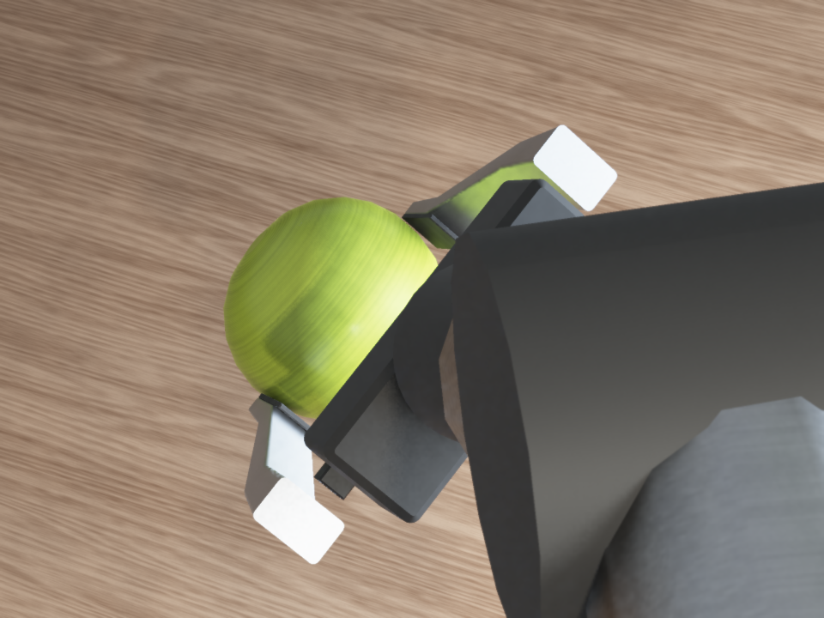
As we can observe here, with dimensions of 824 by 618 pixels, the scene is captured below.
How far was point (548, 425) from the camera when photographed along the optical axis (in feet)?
0.849

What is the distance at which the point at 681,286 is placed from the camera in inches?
10.58

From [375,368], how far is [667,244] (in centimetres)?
15.6

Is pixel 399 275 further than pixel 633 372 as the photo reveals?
Yes

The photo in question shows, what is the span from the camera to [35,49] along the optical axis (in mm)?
1000

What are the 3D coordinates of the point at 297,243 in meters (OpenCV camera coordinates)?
(-0.033, -0.019, 0.513)

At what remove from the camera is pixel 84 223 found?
2.995ft

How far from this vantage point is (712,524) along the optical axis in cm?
24.9

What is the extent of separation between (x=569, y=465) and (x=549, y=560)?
15 millimetres

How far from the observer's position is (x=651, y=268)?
0.271m

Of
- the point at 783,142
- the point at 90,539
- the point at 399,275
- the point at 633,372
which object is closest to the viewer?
the point at 633,372

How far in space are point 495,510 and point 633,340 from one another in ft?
0.171

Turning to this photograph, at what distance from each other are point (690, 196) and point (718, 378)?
0.669m

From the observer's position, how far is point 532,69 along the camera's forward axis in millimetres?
985

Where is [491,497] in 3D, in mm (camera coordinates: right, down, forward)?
(14, 33, 304)

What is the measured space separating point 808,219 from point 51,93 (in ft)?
2.472

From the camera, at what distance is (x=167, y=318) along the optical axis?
0.871 m

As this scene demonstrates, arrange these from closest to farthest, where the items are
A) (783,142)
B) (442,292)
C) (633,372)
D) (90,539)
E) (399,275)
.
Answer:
(633,372), (442,292), (399,275), (90,539), (783,142)

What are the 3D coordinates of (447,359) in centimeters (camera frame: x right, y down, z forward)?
(0.7, 1.0, 35.1)

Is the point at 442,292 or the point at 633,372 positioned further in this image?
the point at 442,292

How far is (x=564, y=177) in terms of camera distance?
1.494 ft

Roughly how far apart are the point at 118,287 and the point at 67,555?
6.20 inches

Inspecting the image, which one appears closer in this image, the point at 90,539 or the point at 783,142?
the point at 90,539
